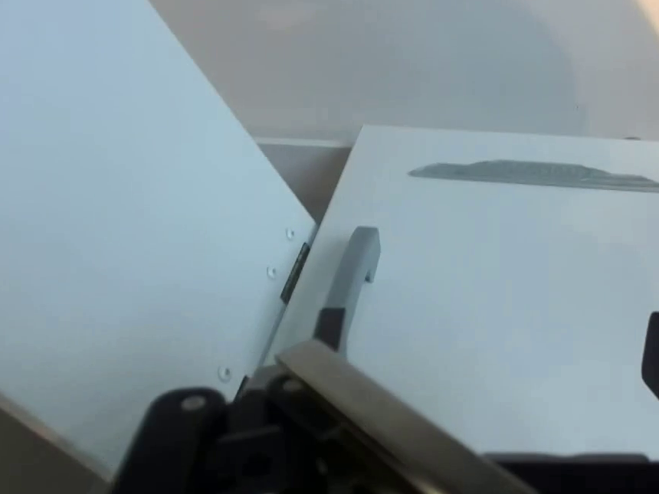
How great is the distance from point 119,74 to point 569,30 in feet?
1.009

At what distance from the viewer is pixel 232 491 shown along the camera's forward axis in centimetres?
10.8

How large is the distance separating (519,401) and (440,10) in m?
0.299

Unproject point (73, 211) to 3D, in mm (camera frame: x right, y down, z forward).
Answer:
(-95, -13, 224)

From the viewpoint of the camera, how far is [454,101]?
0.452 metres

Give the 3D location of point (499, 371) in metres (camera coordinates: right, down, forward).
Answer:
(0.077, 0.057, 0.248)

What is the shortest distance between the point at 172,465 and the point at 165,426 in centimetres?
1.1

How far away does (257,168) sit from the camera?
12.80 inches

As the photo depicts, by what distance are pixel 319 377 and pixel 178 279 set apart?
6.14 inches

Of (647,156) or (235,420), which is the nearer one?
(235,420)

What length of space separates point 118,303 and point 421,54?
311 mm

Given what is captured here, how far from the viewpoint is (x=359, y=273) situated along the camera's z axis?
274 mm

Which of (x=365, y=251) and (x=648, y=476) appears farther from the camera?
(x=365, y=251)

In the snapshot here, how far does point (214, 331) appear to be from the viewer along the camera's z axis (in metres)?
0.259

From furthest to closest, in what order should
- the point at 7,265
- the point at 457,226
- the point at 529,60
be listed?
1. the point at 529,60
2. the point at 457,226
3. the point at 7,265

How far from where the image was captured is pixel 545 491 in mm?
76

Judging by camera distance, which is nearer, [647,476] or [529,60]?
[647,476]

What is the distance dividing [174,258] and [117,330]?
44mm

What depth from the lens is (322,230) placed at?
1.094 ft

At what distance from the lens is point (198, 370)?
24.4 cm

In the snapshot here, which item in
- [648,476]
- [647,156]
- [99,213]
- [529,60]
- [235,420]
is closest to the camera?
[648,476]

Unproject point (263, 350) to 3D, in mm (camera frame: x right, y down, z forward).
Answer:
(-31, 50, 278)

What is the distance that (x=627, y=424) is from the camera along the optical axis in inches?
8.73
